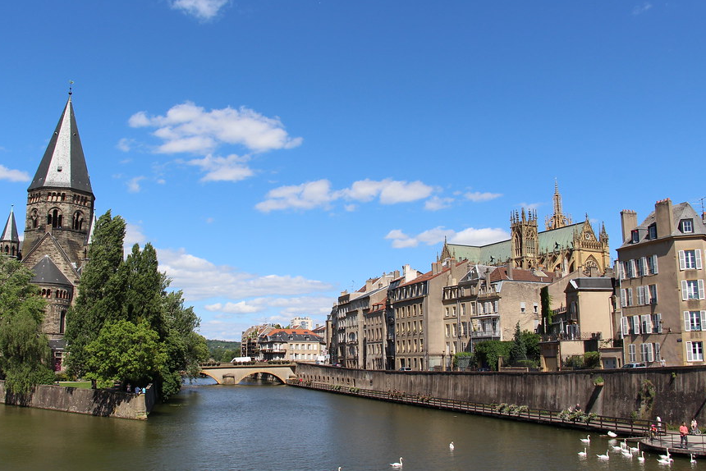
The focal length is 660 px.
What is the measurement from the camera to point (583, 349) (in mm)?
64805

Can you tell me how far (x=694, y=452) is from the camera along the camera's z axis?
35.9m

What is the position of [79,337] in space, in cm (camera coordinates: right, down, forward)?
(-2776, 1036, 6644)

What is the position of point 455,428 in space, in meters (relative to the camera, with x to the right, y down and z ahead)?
(8.14, 15.43, 53.10)

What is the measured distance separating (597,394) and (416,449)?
16350mm

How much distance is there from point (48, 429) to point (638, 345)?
152ft

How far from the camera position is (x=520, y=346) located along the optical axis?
7217 cm

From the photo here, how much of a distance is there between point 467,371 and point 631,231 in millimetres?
23703

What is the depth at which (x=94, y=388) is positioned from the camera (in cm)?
6168

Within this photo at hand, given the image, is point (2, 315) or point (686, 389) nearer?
point (686, 389)

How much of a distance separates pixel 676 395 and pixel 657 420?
2.65m

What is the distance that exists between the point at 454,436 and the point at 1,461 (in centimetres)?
2976

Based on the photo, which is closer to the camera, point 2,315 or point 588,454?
point 588,454

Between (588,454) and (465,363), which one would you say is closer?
(588,454)

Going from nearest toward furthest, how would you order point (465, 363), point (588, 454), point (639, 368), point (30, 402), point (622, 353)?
point (588, 454) → point (639, 368) → point (622, 353) → point (30, 402) → point (465, 363)

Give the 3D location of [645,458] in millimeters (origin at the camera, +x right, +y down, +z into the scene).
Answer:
(16292, 12426, 37376)

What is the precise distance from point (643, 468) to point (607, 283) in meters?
35.0

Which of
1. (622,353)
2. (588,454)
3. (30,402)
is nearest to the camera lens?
(588,454)

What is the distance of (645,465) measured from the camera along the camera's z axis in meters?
35.4

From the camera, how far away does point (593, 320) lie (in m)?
65.6

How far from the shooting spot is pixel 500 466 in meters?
36.8

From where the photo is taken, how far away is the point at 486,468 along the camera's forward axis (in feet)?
120

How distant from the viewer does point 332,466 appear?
38.5m
